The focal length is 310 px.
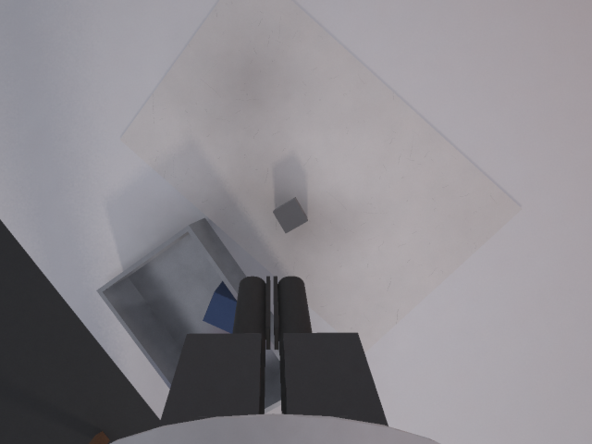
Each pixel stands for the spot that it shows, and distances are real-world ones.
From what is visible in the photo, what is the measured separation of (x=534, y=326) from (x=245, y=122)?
0.402 meters

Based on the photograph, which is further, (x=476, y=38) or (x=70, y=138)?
(x=70, y=138)

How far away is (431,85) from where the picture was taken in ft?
1.111

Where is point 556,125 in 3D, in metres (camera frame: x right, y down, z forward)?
(0.264, -0.100, 0.343)

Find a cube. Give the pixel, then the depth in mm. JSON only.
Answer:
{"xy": [290, 215], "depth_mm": 333}

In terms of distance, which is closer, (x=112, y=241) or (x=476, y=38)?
(x=476, y=38)

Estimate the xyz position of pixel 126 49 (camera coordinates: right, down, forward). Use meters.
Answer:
(-0.197, -0.199, 0.337)

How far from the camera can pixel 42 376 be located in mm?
1264

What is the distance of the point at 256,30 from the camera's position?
330mm

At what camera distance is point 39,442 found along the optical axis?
131.7 cm

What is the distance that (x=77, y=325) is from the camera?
1.221 m

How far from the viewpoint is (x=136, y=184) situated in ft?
1.183

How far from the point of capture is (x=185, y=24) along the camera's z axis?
0.332m

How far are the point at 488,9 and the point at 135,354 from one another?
0.569 meters

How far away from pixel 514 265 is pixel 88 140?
20.33 inches

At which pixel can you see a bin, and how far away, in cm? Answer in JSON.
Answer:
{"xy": [180, 300], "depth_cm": 37.9}

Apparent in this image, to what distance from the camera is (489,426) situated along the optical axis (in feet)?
1.306

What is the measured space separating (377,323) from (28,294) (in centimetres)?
149.8
